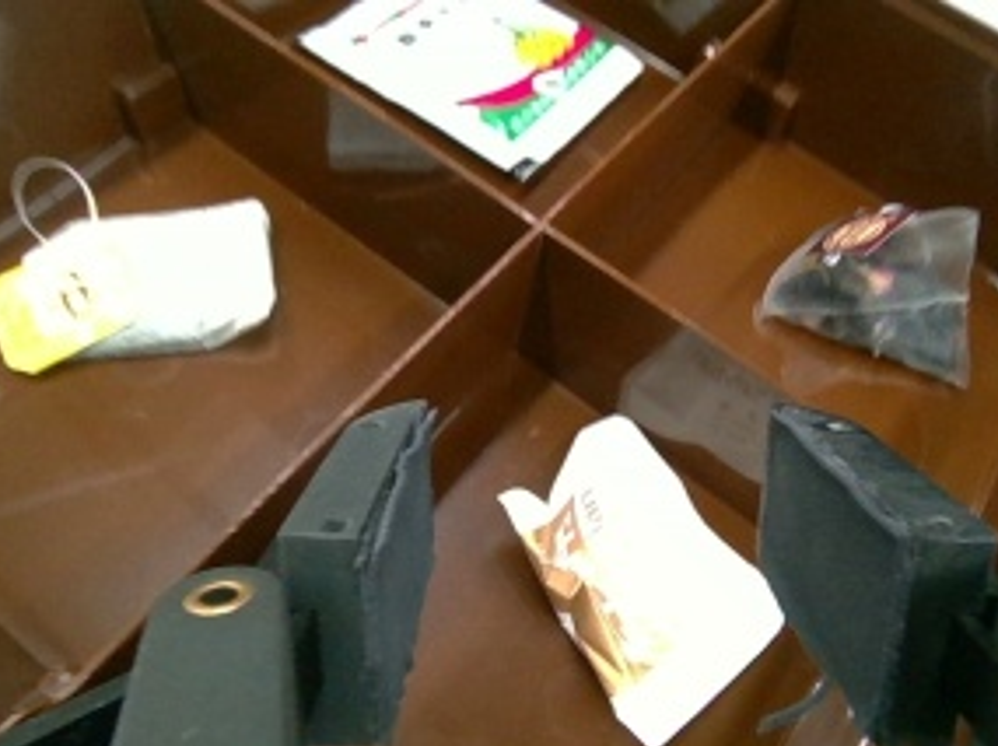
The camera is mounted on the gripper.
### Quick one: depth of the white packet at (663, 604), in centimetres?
16 centimetres.

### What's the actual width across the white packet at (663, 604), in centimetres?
5 centimetres.

